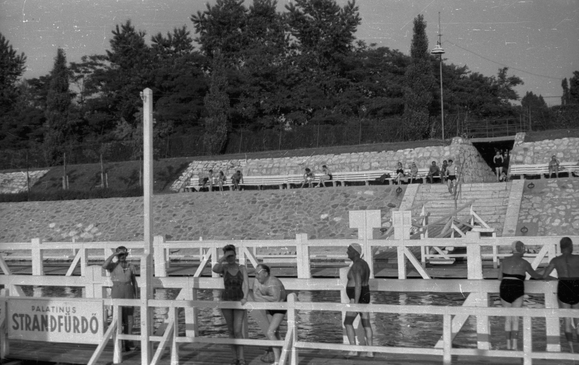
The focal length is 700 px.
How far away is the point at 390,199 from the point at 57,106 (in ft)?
81.3

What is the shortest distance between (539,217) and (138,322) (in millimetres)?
15322

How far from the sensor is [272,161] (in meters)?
36.3

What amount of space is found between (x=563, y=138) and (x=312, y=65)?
18.3 meters

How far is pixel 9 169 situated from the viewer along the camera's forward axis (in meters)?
42.5

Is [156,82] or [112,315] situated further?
[156,82]

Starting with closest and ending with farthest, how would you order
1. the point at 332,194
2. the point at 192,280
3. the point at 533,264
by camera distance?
the point at 192,280
the point at 533,264
the point at 332,194

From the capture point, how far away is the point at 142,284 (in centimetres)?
810

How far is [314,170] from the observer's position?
110ft

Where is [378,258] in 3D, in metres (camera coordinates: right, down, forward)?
(2.34, 2.01, 18.47)

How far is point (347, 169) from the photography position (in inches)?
1326

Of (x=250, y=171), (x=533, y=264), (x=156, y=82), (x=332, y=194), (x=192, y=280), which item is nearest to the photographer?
(x=192, y=280)

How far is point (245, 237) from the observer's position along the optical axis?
2622 cm

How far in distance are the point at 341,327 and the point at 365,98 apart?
3402cm

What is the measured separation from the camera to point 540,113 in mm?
40062

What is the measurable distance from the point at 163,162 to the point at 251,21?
1274cm

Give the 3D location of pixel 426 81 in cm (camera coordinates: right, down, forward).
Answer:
(775, -567, 3956)

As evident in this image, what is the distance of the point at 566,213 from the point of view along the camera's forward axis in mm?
22859

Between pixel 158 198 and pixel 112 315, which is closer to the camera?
pixel 112 315

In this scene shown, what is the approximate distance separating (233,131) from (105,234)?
16067 millimetres

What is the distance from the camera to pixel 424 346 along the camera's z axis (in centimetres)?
952

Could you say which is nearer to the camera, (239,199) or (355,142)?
(239,199)

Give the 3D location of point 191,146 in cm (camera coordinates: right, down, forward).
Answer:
(-594, -220, 4272)
